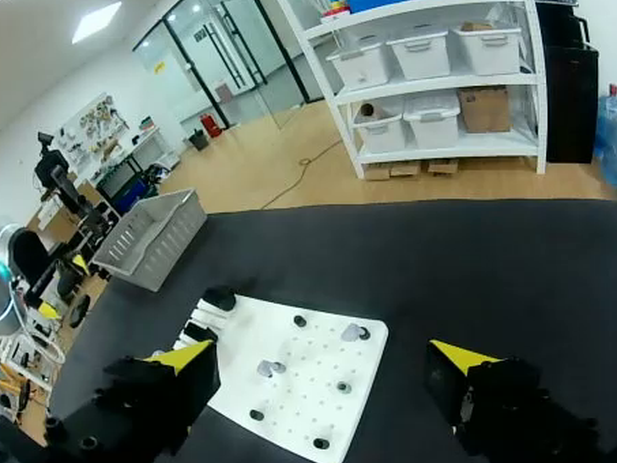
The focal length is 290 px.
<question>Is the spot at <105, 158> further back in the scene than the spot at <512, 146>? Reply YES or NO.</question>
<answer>YES</answer>
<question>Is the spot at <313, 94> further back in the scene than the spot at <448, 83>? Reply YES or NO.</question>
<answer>YES</answer>
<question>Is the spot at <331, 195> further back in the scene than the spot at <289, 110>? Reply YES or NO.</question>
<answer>NO</answer>
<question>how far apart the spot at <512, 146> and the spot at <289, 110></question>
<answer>286 cm</answer>
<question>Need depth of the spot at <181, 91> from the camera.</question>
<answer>387 cm</answer>
